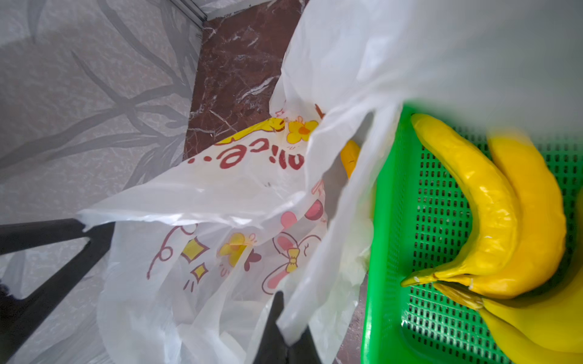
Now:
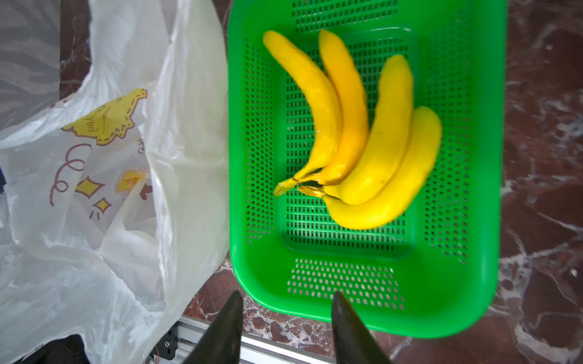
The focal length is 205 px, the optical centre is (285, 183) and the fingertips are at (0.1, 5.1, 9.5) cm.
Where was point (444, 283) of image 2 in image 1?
out of view
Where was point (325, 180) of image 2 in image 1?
[482, 289]
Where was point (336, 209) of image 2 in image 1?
[508, 339]
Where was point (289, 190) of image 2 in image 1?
[422, 284]
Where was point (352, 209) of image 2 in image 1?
[543, 352]
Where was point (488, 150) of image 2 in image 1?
out of view
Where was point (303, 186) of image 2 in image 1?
[445, 286]
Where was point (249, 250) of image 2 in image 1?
[380, 355]
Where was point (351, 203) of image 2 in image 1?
[546, 347]
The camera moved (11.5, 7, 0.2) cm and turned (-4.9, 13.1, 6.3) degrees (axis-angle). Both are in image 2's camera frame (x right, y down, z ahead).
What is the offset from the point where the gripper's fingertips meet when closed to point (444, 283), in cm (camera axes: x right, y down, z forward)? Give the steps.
Match in image 1: out of view, so can't triangulate
Estimated depth ≈ 21.0 cm
Right of the camera ≈ 16.4 cm
Down from the camera ≈ 9.6 cm
From the fingertips = (right, down, depth) − fingertips = (16.4, 9.6, 21.0) − (0.1, 5.1, 9.5) = (16.3, 4.5, 11.5) cm
Would closing now pinch that exact spot? no
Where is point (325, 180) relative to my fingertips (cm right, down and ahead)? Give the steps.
Match in image 1: (482, 289)
Lens distortion: small
With the camera's turn undone = (482, 289) rotated by (4.9, -13.1, -6.3) degrees = (410, 237)
Disparity in x = 410 − 325 = 85 px
Pixels from centre = 410 − 285 = 125 px
Depth = (focal length × move right − pixels from centre × move ahead) ÷ disparity = (205 × 11.5 − 125 × 0.2) ÷ 85 = (2357.5 − 25) ÷ 85 = 2332.5 ÷ 85 = 27.4 cm
Right of the camera = (x − centre x) × depth ÷ focal length = (325 − 285) × 27.4 ÷ 205 = 5.3 cm
Down from the camera = (y − centre y) × depth ÷ focal length = (180 − 183) × 27.4 ÷ 205 = -0.4 cm
From the fingertips = (right, down, depth) − fingertips = (5.3, -0.4, 27.4) − (0.1, 5.1, 9.5) = (5.2, -5.5, 17.9) cm
Would closing now pinch that exact spot? no
